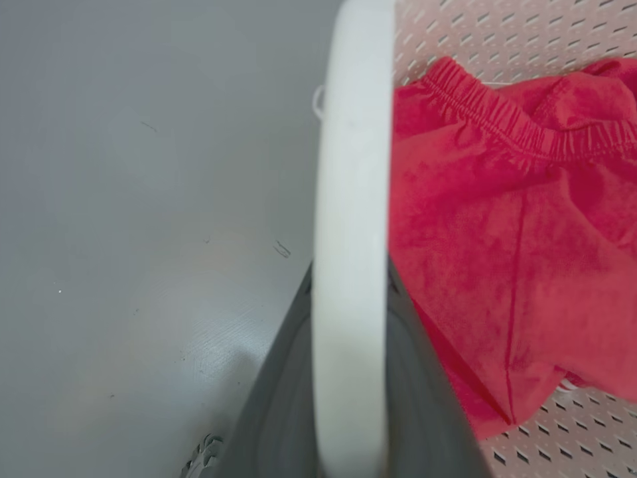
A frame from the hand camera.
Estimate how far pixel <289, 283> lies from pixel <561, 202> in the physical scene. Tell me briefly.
That's roughly 31 cm.

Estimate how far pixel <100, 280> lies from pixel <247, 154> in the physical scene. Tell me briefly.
That's roughly 22 cm.

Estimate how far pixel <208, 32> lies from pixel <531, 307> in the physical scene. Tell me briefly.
That's roughly 41 cm.

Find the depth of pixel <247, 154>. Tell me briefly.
Around 38 cm.

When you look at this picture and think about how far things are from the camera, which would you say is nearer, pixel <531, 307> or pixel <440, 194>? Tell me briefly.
It looks like pixel <531, 307> is nearer.

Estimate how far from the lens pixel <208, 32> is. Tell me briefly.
It's roughly 36 cm from the lens.

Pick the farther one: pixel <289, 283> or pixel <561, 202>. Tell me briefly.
Farther: pixel <289, 283>

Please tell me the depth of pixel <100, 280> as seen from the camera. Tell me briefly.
Somewhere near 38 cm.

